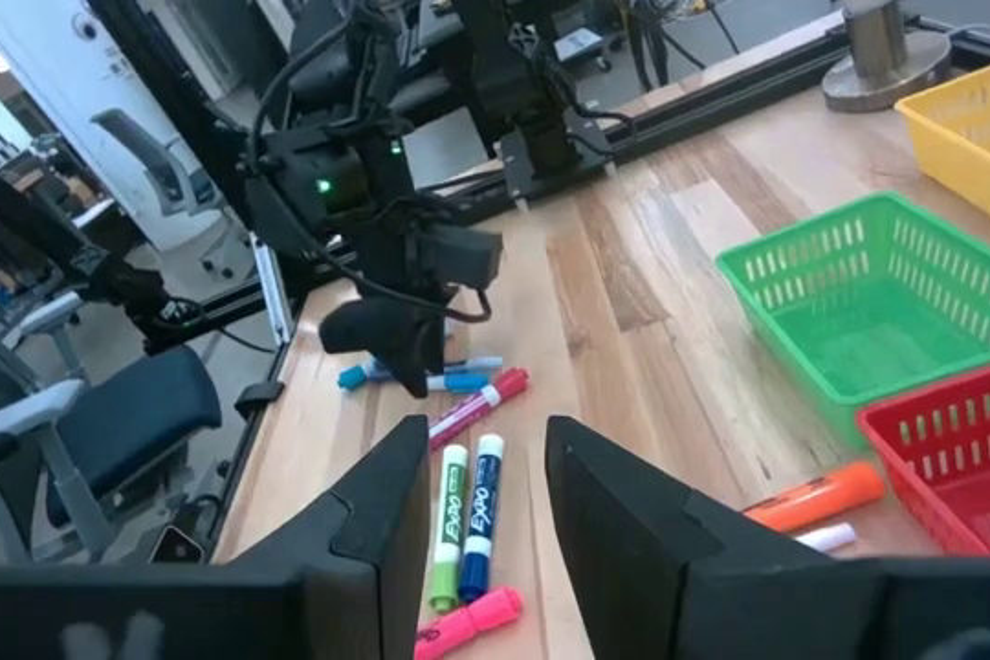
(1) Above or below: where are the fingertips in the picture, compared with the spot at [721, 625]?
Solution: above
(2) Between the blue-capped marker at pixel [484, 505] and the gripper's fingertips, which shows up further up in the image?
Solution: the gripper's fingertips
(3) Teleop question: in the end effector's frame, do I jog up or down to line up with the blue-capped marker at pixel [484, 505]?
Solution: down
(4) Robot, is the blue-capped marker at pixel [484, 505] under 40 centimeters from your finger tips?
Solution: yes
